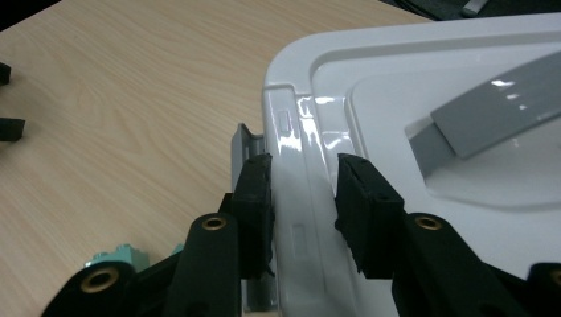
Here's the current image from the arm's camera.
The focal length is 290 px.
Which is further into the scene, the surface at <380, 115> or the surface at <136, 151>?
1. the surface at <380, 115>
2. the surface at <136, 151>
2.
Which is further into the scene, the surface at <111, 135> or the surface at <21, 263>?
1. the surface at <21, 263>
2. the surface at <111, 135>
2.
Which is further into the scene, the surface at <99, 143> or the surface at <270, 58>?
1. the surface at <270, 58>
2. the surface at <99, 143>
1.
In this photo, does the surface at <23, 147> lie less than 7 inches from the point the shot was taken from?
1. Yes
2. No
2.
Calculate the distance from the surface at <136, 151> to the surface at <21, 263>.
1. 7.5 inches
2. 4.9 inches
2.
